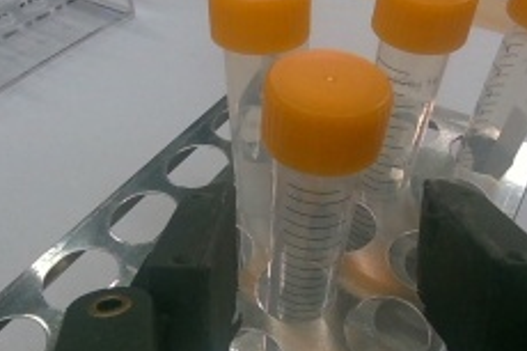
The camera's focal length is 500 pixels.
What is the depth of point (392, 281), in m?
0.119
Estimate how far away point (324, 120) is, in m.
0.075
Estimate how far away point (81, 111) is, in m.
0.287
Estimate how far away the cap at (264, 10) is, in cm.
10.1
